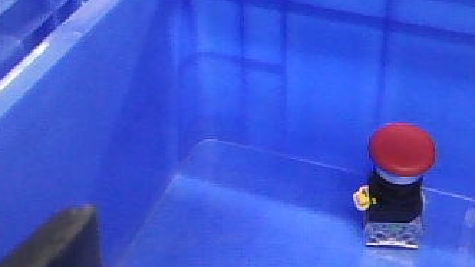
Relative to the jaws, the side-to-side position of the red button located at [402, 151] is 2.7 in to the right.
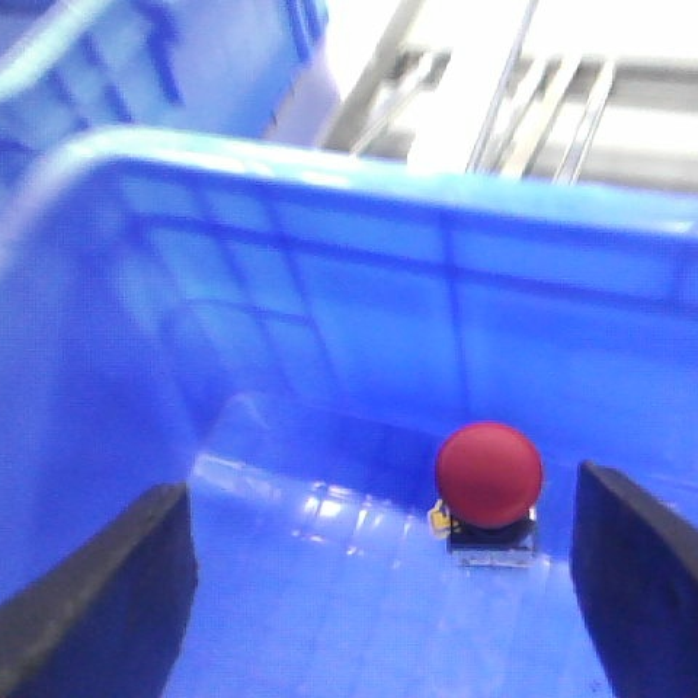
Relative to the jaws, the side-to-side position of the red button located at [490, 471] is 1.6 in to the right.
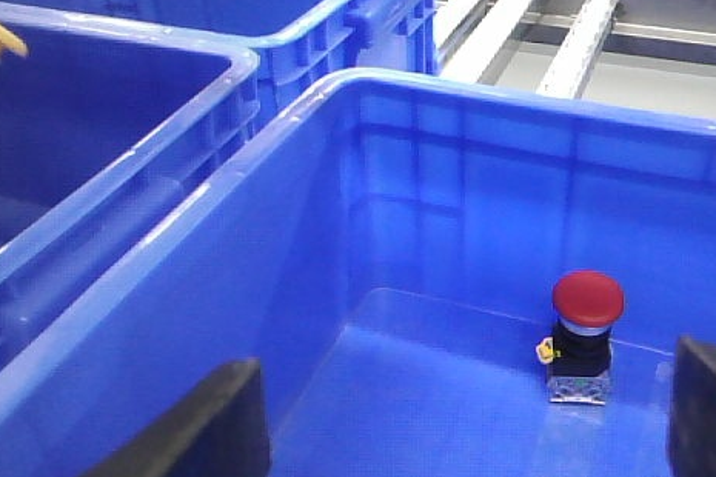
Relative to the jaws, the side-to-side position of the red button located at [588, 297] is 2.7 in to the right.
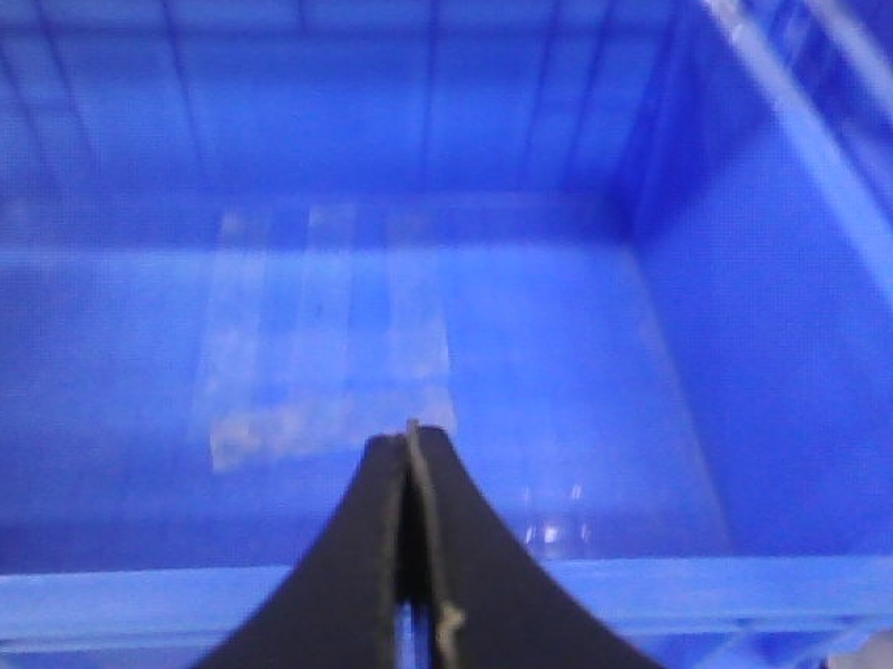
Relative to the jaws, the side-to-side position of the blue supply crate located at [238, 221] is 3.9 in to the left.
